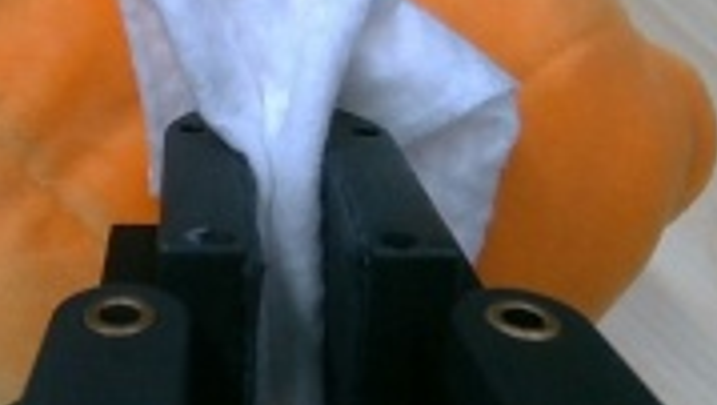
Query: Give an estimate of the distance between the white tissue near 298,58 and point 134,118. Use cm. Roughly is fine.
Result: around 2 cm
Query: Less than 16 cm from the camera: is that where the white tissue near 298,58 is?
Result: yes
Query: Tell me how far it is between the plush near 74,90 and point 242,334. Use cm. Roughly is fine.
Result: around 4 cm
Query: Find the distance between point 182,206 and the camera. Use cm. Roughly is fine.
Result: around 8 cm
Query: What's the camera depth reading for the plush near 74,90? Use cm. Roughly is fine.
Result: around 10 cm
